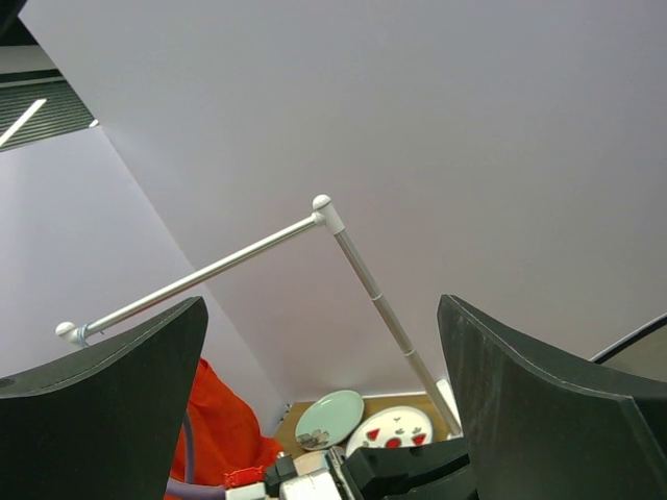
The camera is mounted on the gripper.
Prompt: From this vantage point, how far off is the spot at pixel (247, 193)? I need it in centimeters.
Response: 94.0 cm.

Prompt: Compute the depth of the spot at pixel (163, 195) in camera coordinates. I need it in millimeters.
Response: 1048 mm.

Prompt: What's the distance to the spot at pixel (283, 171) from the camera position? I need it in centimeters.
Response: 87.3 cm.

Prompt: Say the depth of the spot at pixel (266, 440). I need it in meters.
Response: 1.069 m.

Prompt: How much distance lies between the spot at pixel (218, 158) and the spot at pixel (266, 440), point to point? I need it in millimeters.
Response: 724 mm.

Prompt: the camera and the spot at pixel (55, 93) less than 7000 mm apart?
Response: Yep.

